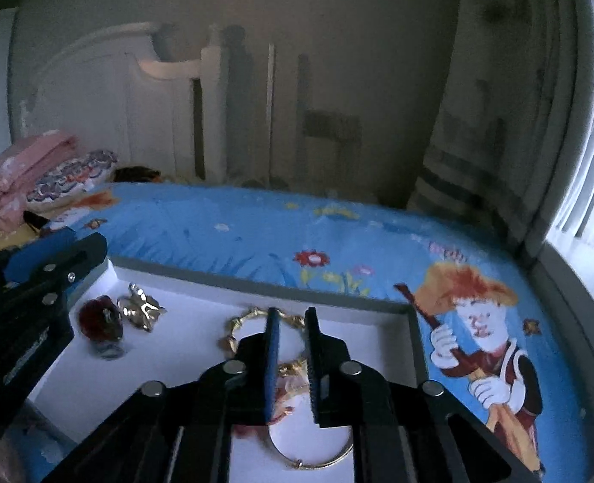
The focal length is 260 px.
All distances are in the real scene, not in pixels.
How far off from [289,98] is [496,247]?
71.6 centimetres

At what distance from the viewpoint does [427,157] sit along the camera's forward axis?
0.582 m

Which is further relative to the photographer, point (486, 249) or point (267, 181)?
point (267, 181)

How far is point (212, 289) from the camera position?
0.217 metres

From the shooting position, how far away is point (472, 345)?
198 mm

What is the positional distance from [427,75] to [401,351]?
82.7 centimetres

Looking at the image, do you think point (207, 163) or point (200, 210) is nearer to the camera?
point (200, 210)

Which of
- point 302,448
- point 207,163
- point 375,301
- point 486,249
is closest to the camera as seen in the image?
point 302,448

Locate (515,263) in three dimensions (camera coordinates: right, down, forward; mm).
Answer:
(361, 32, 323)

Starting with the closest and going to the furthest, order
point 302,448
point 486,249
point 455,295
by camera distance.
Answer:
point 302,448
point 455,295
point 486,249

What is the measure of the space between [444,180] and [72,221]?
747 millimetres

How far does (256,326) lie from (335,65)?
793 millimetres

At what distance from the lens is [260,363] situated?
78mm

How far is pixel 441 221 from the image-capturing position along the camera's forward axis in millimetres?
414

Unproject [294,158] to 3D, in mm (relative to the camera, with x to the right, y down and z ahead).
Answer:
(-7, -278, 861)

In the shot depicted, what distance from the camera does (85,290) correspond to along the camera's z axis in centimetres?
18.6

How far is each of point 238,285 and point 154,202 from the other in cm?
26.9

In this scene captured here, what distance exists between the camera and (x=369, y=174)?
0.852 meters

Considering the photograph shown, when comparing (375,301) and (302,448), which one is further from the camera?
(375,301)

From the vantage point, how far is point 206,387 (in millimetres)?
62

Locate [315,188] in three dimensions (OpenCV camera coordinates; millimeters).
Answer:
(61, -176, 870)

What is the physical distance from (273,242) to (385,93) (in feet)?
2.216

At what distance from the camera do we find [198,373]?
0.165 meters
